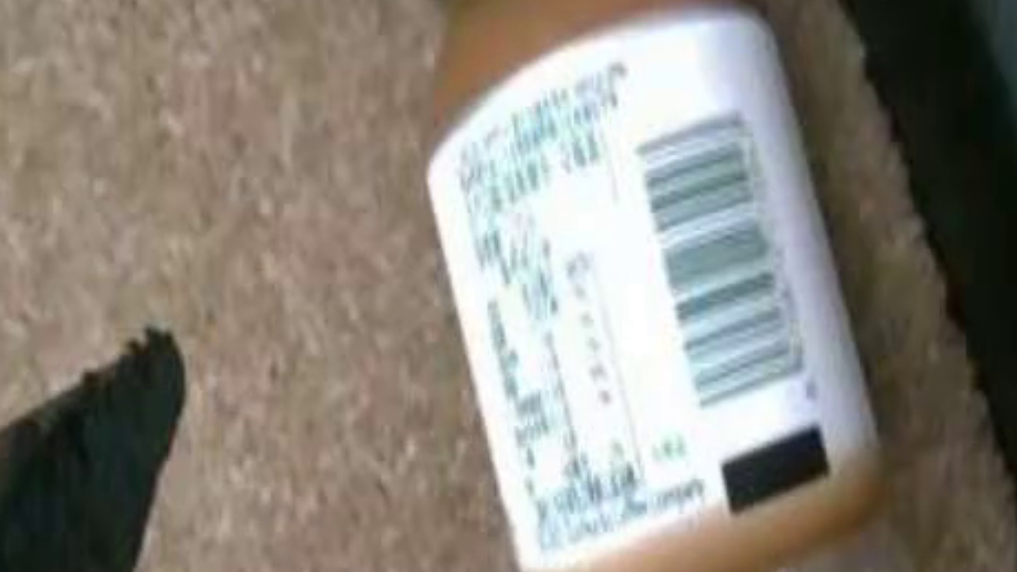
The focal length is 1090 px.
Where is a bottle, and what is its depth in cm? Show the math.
Location: (663, 358)
Opposite edges: (488, 440), (857, 352)
Apparent size = sqrt((857 - 488)**2 + (440 - 352)**2) = 379 px
Actual size ~ 5.0 cm
Depth = focal length * actual size / apparent size = 1090 * 5.0 / 379 = 14.4 cm
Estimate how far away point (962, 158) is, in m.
0.151
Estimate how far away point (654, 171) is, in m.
0.135
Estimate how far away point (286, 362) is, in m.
0.194
